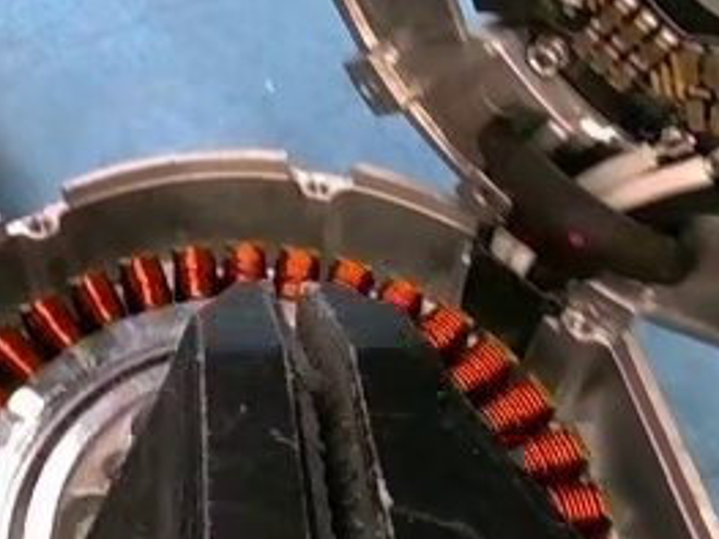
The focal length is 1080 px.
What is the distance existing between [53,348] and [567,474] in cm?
5.7

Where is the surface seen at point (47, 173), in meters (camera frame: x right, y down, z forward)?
(-0.050, -0.015, 0.169)

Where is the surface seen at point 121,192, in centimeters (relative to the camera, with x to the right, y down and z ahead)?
(-2.8, -0.9, 12.6)

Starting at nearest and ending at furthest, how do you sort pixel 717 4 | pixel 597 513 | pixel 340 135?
pixel 717 4 < pixel 597 513 < pixel 340 135

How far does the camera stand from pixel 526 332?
0.128 meters

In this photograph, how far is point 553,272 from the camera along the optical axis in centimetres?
12.2

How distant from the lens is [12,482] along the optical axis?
113mm

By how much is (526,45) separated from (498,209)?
0.020 meters

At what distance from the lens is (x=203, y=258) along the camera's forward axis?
5.13 inches

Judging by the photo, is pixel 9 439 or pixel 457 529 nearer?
pixel 457 529

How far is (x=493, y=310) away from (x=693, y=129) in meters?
0.034

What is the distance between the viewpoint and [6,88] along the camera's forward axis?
0.178 meters

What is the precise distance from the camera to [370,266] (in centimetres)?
13.6

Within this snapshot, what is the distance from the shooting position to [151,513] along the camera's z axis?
0.067m

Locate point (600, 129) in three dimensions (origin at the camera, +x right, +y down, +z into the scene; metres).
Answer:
(0.023, -0.014, 0.110)

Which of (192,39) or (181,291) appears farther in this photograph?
(192,39)

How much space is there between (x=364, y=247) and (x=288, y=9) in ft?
0.251

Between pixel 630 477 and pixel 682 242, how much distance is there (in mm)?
25

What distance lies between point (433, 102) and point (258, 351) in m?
0.047

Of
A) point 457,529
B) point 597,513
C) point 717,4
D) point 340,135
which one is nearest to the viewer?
point 457,529

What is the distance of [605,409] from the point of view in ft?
0.401

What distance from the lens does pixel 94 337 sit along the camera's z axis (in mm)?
124
